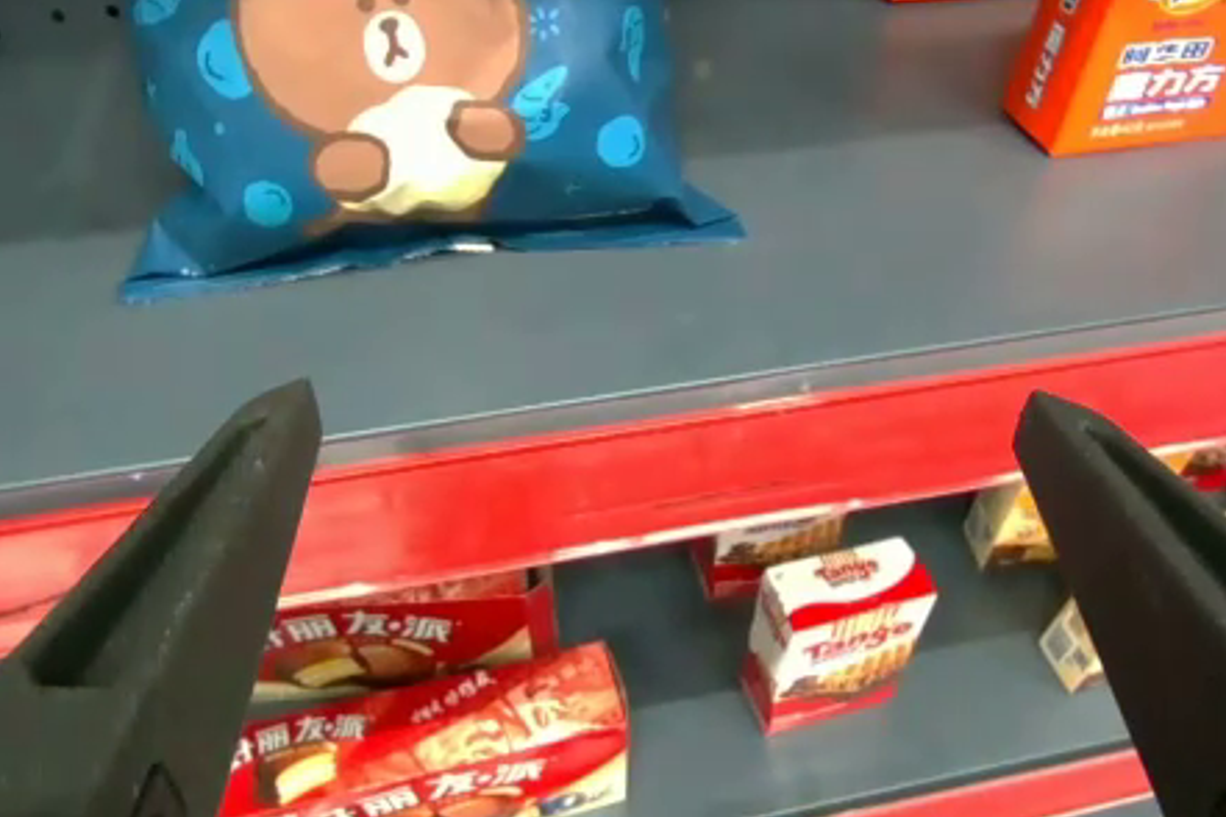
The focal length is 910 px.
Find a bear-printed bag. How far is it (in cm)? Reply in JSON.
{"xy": [407, 90], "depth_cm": 27.8}
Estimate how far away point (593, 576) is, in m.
0.699
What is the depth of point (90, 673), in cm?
7.8
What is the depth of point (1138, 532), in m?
0.095
